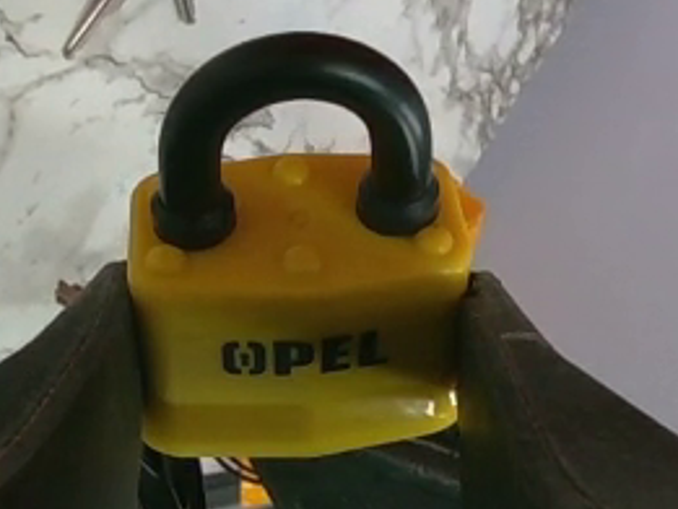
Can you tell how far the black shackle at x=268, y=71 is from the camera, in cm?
11.4 cm.

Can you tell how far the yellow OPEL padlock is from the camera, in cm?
12.7 cm.

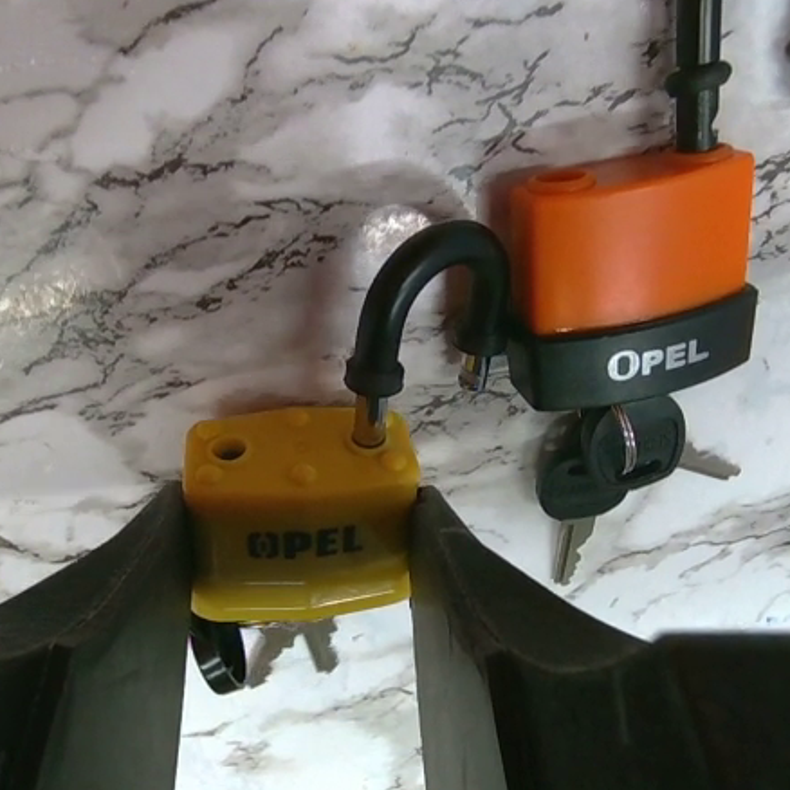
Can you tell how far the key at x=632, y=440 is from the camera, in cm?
14.7 cm.

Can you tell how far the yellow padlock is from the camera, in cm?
12.8 cm.

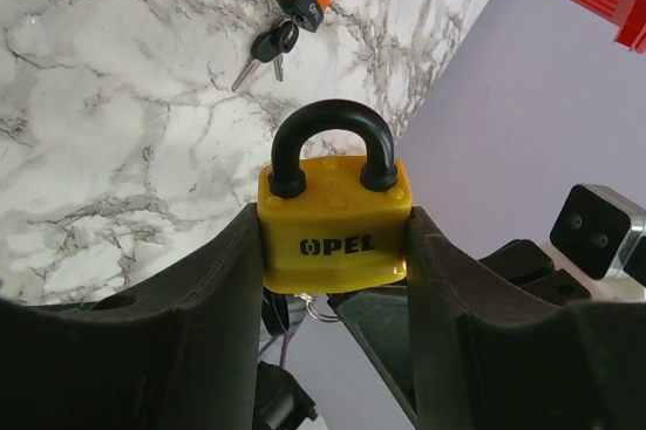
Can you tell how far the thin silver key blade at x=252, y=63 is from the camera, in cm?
35.5 cm.

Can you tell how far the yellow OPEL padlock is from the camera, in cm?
12.7 cm.

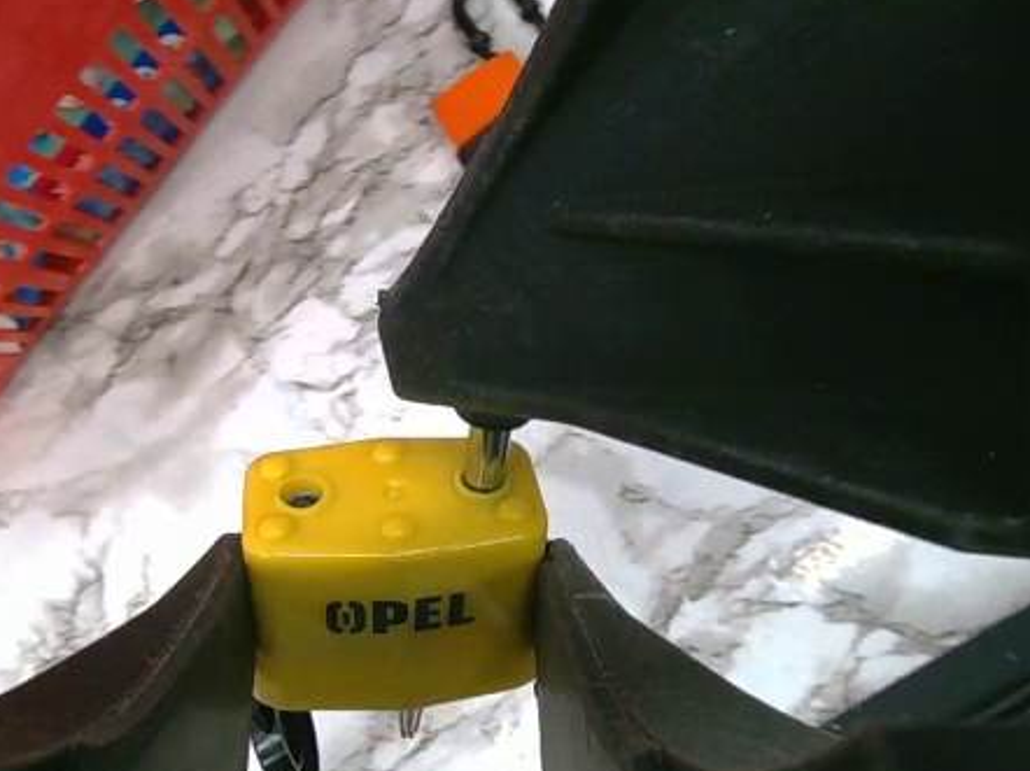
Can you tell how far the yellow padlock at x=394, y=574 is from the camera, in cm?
12.7 cm.

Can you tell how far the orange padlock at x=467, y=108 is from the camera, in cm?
38.1 cm.

